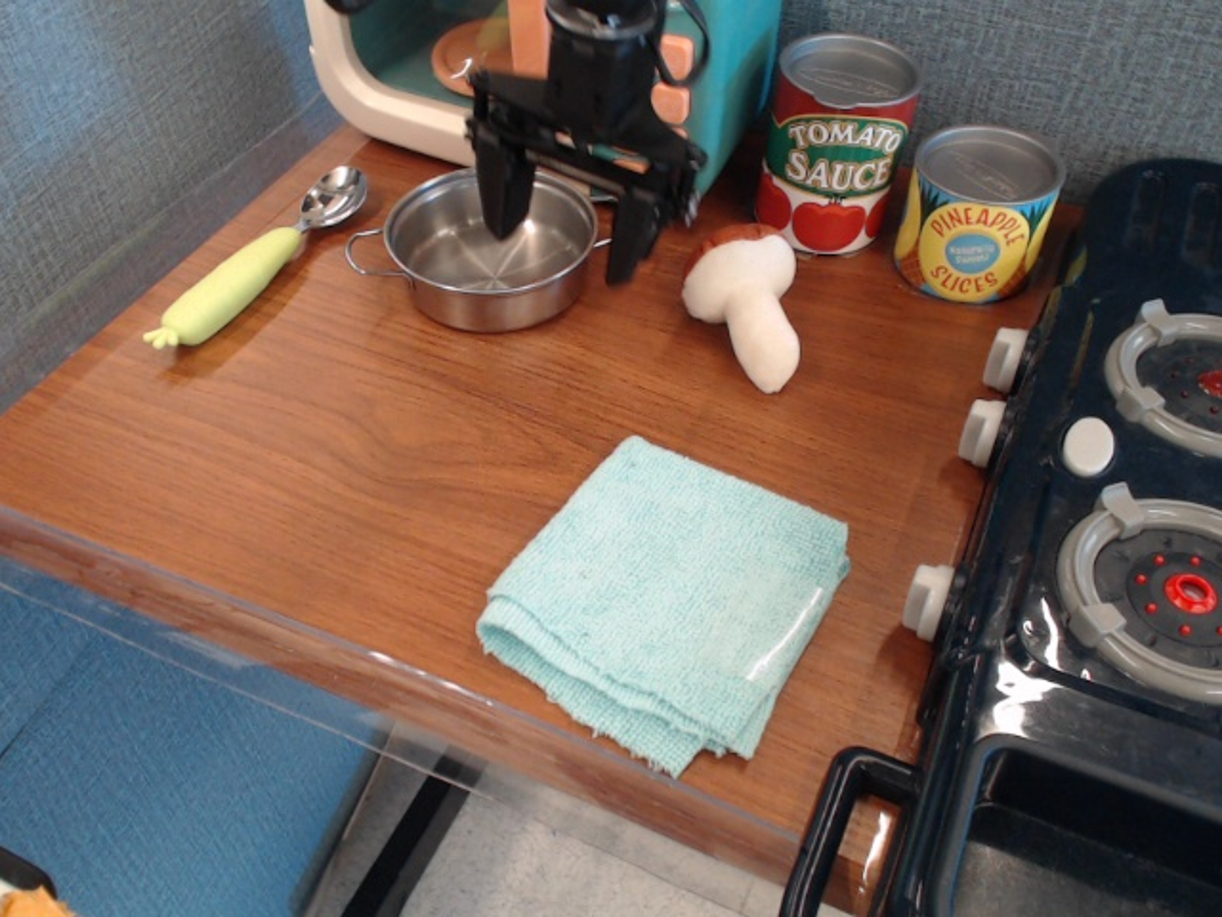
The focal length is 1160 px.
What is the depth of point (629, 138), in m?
0.448
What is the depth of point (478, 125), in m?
0.476
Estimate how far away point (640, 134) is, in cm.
45.1
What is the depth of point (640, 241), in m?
0.463
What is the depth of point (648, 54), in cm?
44.9
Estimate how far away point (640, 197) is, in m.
0.450
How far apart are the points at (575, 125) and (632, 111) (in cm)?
2.9
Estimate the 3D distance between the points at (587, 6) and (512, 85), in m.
0.062
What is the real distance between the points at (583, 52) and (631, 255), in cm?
8.3
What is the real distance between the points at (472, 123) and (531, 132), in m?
0.025
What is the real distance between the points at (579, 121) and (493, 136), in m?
0.041
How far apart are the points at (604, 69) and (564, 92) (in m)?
0.021
